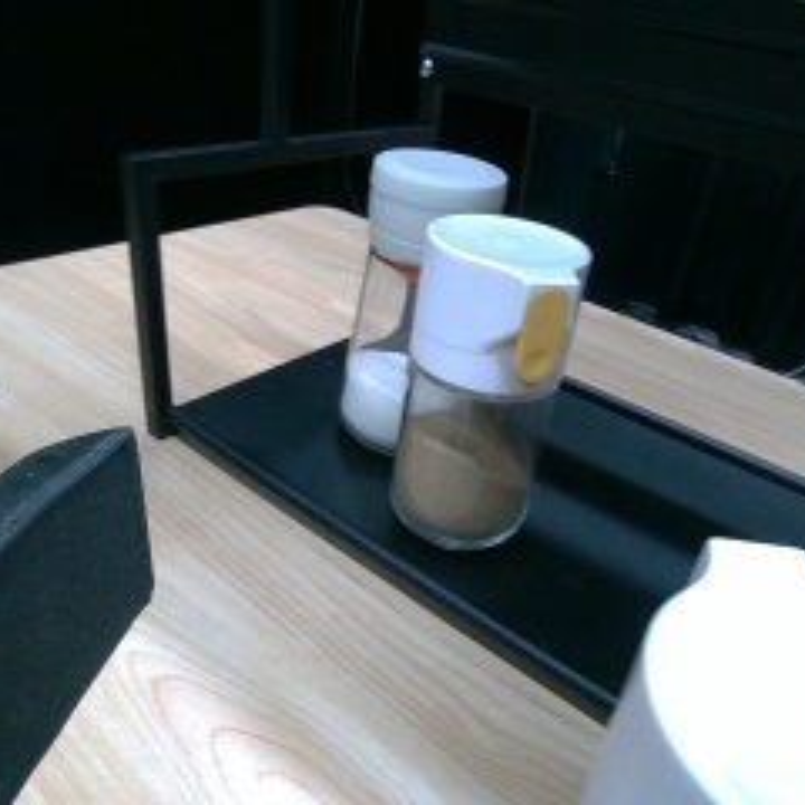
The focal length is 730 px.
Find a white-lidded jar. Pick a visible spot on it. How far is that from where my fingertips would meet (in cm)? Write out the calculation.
Where the fingertips would meet: at (489, 444), depth ≈ 11.2 cm
White-lidded jar: at (504, 263), depth ≈ 23.7 cm
Ahead = object depth - fingertip depth = 23.7 - 11.2 = 12.5 cm
Right of the fingertips ≈ 1.5 cm
Down from the fingertips ≈ -5.2 cm
Distance = √(ahead² + right² + down²) = √(12.5² + 1.5² + (-5.2)²) = 13.6 cm
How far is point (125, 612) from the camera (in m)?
0.086
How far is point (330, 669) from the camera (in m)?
0.258
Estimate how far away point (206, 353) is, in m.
0.444
